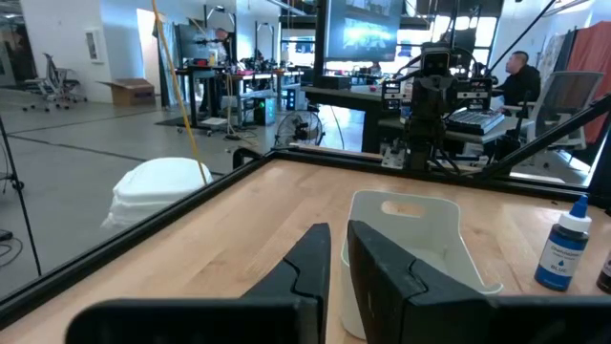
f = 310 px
Does the blue-tipped bottle @ <567, 240> appear on the left or right relative to the tool tip?
Answer:
Right.
Compute the distance along the gripper's forward axis from the finger tips to the blue-tipped bottle @ <567, 240>.
Answer:
8.4 inches.
In the image, to point at the blue-tipped bottle @ <567, 240>, up or down for the end effector?
Answer:
Down.
